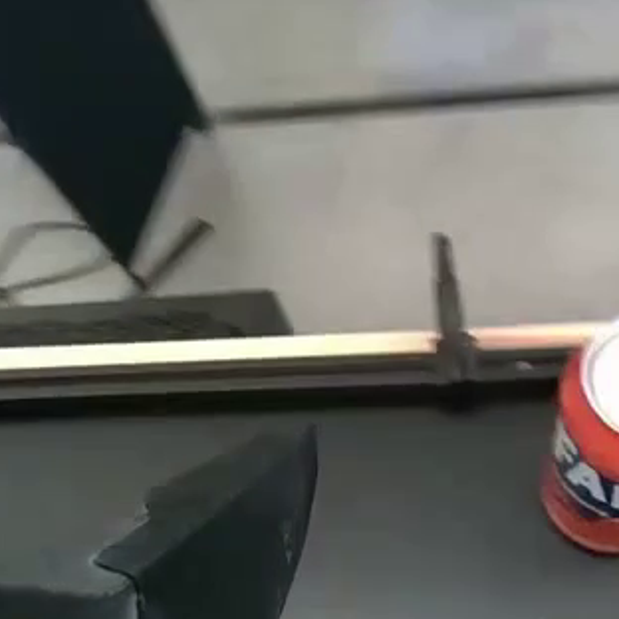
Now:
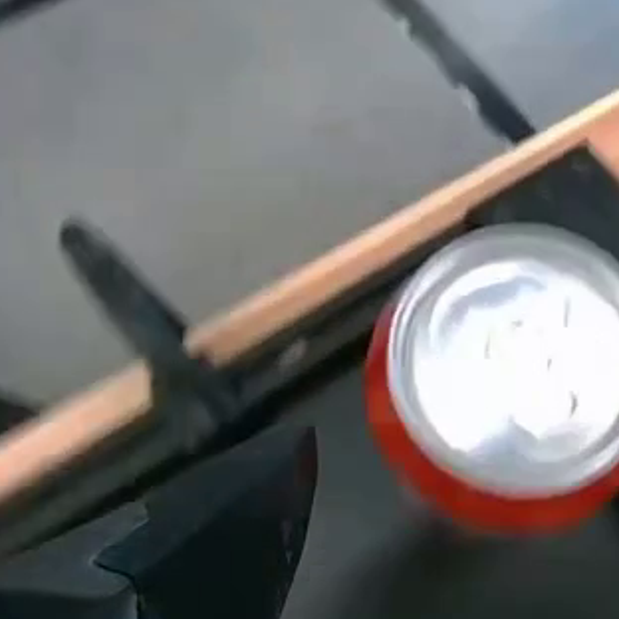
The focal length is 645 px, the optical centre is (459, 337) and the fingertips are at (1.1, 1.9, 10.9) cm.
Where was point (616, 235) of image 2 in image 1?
out of view
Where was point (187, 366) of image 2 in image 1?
[458, 341]
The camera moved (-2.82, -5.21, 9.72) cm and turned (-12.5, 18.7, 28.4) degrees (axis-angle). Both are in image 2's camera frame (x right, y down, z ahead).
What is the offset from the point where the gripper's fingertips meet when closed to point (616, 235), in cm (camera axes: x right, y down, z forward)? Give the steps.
In image 1: out of view, so can't triangulate
Depth ~ 24.6 cm
Right of the camera = (x - centre x) * depth / focal length = (616 - 459) * 24.6 / 645 = 6.0 cm
Down from the camera = (y - centre y) * depth / focal length = (235 - 337) * 24.6 / 645 = -3.9 cm
Offset = (right, down, depth) - fingertips = (6.0, -3.9, 24.6) - (1.1, 1.9, 10.9) = (4.9, -5.8, 13.7) cm
Would closing now pinch that exact spot? no
